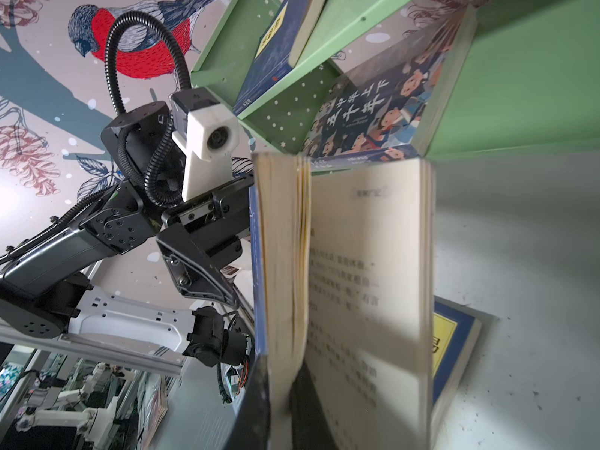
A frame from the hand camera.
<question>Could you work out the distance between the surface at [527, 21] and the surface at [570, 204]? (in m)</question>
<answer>roughly 0.172 m</answer>
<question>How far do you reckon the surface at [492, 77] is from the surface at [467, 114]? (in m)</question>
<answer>roughly 0.039 m</answer>
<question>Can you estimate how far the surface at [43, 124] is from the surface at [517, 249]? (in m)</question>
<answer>roughly 0.938 m</answer>
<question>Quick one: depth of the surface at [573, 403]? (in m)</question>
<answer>roughly 0.220 m</answer>
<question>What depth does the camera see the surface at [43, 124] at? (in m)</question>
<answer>roughly 0.563 m</answer>
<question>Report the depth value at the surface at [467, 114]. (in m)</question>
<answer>roughly 0.260 m</answer>
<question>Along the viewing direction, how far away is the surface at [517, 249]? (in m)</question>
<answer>roughly 0.293 m</answer>
